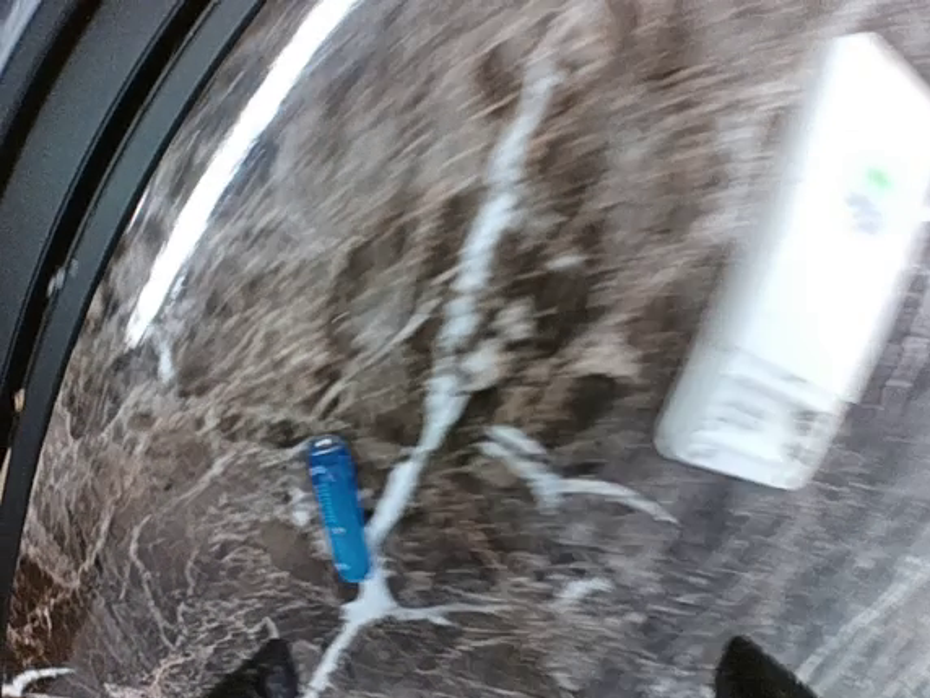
Moving left or right — which one takes the gripper away from the white remote control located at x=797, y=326?
=> left
On which side of the blue battery do the gripper's jaws appear in the photo, left or right?
=> right
In the camera image, is the white remote control up or down from the blue battery?
=> up
